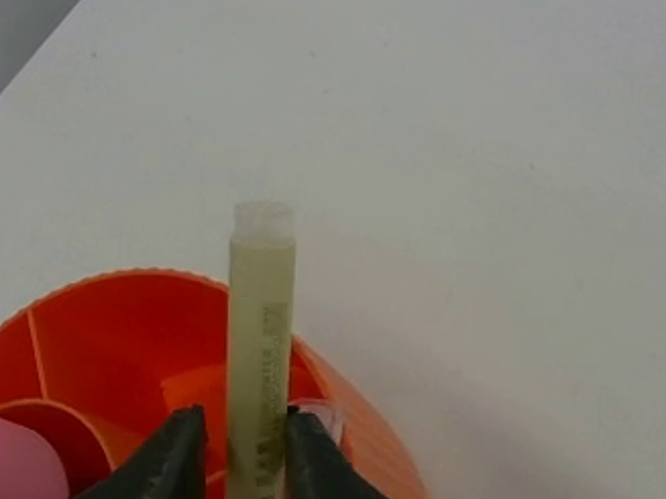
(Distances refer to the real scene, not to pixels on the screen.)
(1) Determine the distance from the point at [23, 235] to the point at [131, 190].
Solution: 2.5 inches
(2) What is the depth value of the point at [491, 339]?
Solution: 10.7 inches
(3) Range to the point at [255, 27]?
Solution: 15.2 inches
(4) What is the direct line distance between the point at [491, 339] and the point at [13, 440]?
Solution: 6.6 inches
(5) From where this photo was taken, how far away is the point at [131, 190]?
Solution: 14.5 inches
